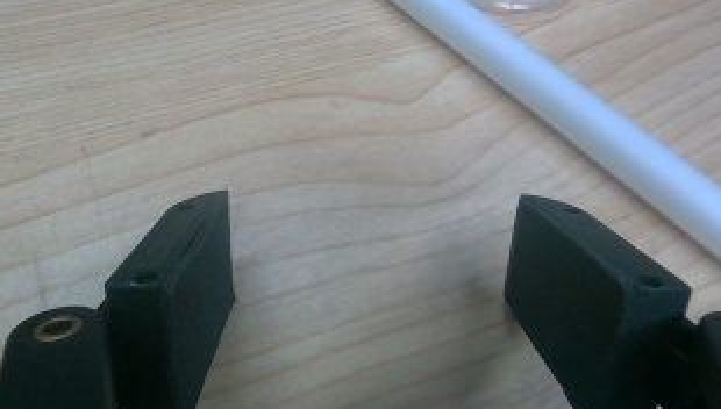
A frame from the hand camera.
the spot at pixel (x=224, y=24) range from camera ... 14.0 cm.
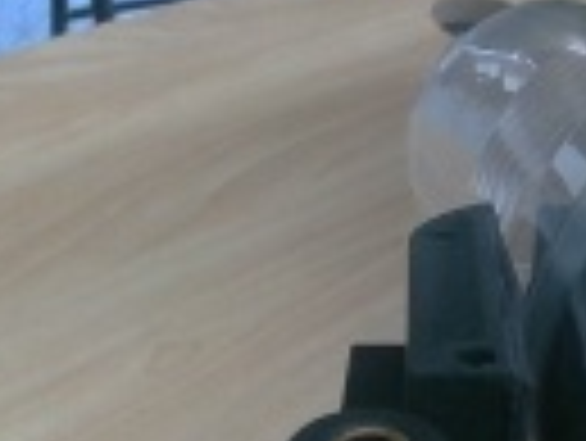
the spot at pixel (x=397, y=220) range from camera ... 38.8 cm.
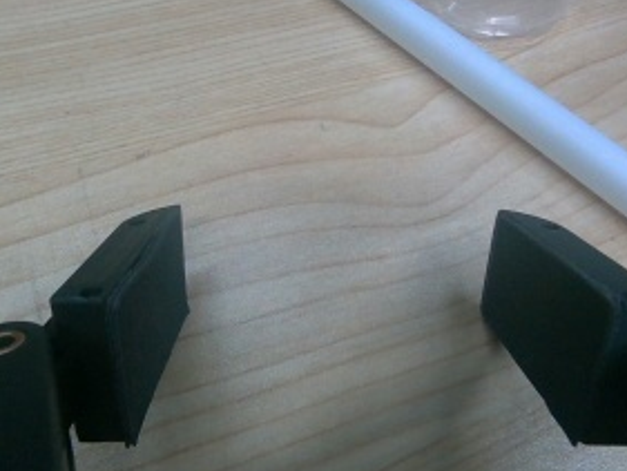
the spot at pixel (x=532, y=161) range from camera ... 12.6 cm.
